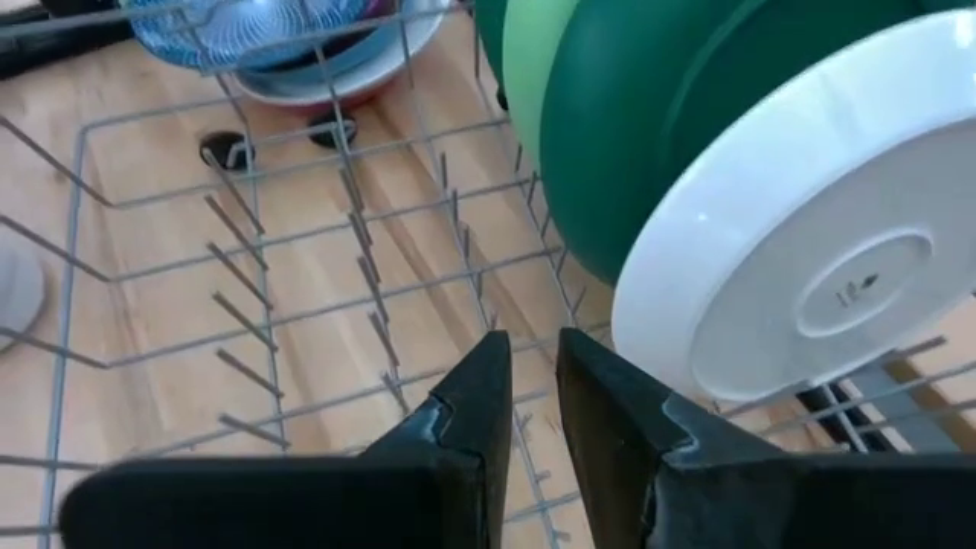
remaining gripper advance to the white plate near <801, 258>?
Around 9.5 cm to go.

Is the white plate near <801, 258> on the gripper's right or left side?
Hmm, right.

